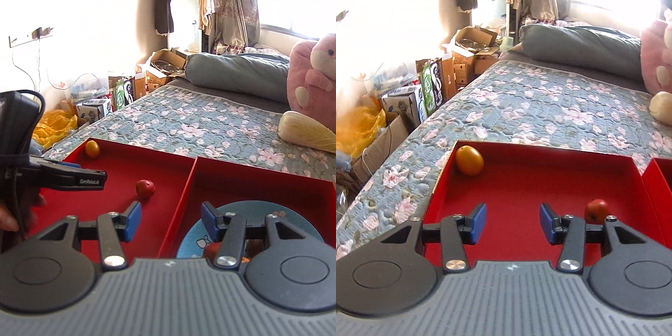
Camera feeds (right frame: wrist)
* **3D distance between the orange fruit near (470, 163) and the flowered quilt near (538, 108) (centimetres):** 20.6
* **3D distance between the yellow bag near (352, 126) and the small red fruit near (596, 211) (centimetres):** 107.6
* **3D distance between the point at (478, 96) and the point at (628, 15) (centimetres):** 222.4
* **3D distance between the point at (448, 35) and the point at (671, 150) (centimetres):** 197.3
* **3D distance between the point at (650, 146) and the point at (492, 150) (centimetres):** 29.8
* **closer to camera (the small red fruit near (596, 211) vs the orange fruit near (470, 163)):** small red fruit
